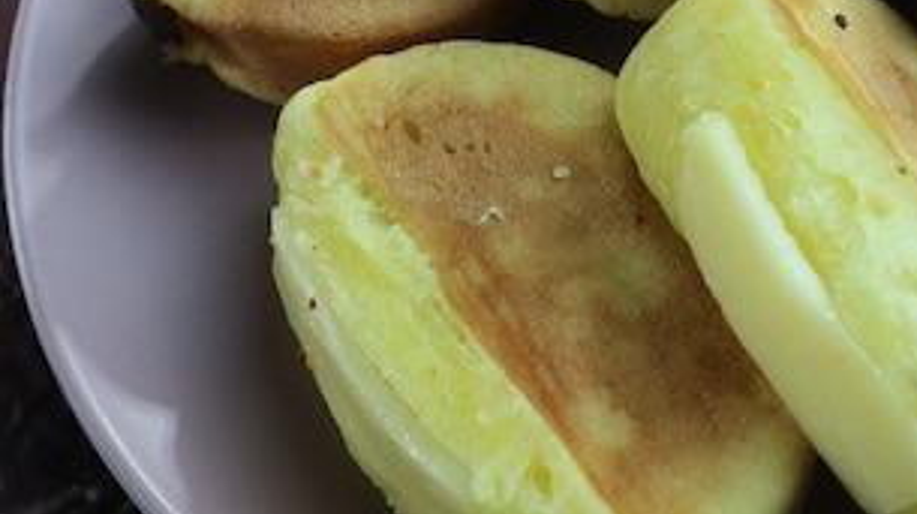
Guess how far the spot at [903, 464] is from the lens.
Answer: 37 cm
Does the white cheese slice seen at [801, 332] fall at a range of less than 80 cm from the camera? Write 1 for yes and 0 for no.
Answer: 1
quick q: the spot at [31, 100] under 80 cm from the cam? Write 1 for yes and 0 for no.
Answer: 1
